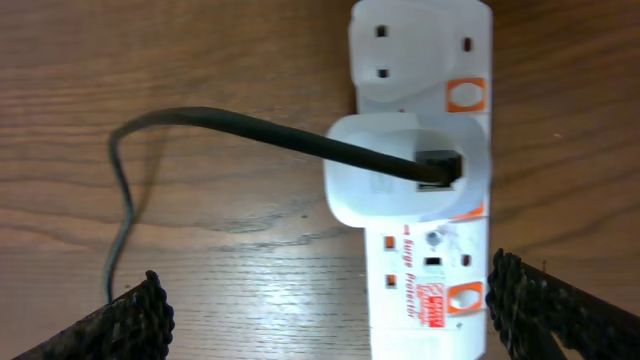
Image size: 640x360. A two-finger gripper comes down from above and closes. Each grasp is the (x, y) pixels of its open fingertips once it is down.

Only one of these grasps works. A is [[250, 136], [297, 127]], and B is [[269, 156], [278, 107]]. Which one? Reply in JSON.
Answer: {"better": "B", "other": "too_narrow"}

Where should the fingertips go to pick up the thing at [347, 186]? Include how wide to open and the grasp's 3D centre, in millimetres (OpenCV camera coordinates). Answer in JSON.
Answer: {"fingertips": [[268, 163], [269, 94]], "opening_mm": 32, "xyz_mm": [-22, -23, 152]}

